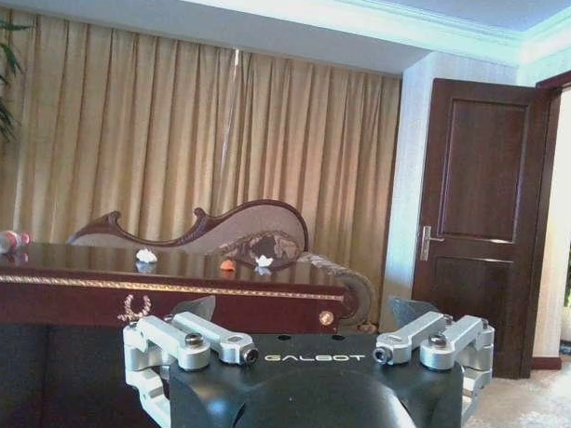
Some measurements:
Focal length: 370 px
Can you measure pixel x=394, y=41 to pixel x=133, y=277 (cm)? 242.0 cm.
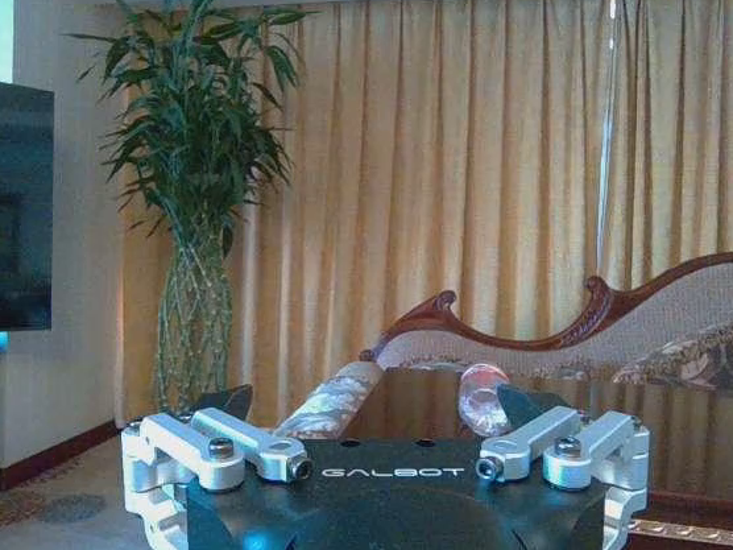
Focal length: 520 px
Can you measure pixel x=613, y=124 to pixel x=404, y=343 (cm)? 147.5 cm.
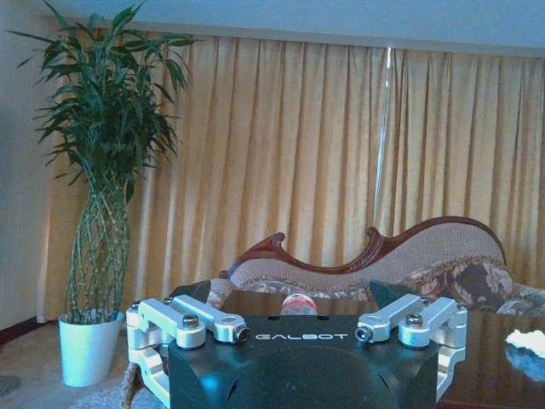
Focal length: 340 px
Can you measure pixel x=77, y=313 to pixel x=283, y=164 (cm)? 164.7 cm.
